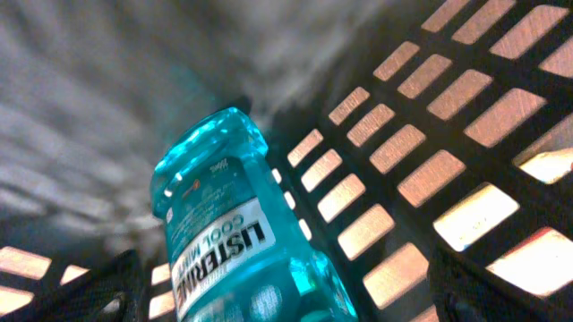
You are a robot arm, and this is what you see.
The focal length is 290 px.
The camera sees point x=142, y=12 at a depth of 14.3 centimetres.
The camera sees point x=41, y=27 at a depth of 13.5 centimetres.
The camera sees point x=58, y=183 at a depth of 17.7 centimetres.
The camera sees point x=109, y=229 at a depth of 20.3 centimetres.
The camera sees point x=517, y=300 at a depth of 6.4 centimetres.
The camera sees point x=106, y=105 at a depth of 16.1 centimetres.
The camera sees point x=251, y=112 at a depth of 18.6 centimetres.
